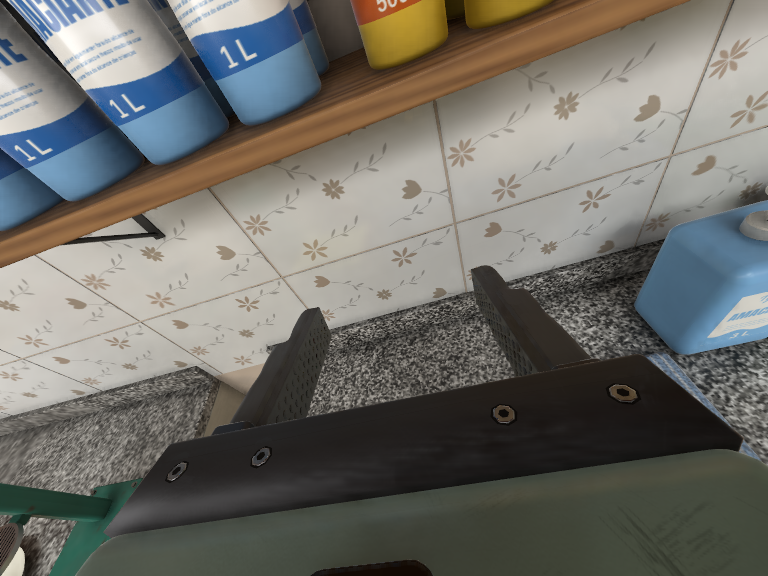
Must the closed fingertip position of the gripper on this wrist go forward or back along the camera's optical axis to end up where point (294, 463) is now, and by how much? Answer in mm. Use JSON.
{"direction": "back", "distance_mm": 95}

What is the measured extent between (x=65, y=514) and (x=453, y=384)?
2.759ft

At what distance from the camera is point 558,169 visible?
0.48m

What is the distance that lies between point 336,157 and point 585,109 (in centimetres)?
36.6

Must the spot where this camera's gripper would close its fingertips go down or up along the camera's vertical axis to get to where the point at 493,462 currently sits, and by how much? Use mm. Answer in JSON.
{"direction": "down", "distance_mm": 20}

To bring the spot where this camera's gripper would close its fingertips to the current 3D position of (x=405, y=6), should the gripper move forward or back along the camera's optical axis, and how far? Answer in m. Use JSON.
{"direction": "forward", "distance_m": 0.036}

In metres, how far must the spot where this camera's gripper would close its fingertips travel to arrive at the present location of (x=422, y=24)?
0.19

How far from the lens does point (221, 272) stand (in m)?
0.57

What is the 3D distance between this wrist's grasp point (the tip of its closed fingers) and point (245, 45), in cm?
20.0

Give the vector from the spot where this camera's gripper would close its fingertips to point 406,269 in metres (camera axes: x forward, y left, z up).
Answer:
(0.456, -0.041, 0.048)

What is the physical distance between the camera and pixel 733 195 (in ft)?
1.78

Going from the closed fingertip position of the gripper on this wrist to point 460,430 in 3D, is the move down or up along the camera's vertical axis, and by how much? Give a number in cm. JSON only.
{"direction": "down", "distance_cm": 1.8}

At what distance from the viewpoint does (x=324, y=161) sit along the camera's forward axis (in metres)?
0.44

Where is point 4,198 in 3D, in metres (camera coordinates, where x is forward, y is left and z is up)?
(0.254, 0.333, 0.079)

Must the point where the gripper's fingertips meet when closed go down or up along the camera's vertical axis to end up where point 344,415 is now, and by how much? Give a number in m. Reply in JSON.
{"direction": "down", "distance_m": 0.020}

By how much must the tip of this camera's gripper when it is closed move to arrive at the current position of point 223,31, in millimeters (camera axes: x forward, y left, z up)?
(33, 110, 173)

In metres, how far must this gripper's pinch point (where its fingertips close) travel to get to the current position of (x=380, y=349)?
0.60

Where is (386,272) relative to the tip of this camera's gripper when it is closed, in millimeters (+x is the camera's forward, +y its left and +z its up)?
(457, 2, 41)

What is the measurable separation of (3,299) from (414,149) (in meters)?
0.85

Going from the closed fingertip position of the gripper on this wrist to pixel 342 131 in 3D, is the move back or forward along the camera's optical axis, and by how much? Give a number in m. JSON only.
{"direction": "forward", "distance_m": 0.058}
